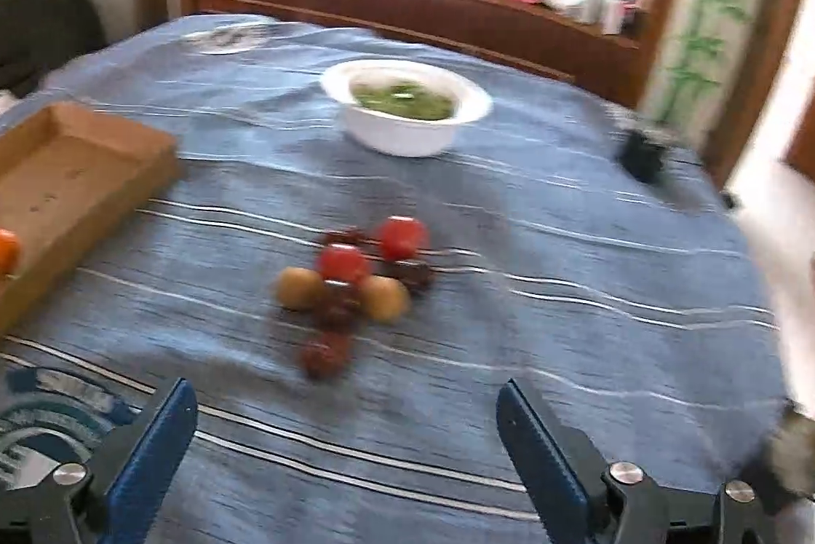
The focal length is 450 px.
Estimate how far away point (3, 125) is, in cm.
39.8
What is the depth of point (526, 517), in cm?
18.3
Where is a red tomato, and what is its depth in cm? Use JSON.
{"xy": [403, 237], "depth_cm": 28.7}
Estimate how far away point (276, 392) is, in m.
0.229
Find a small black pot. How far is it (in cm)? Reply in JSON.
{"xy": [642, 155], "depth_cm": 40.3}
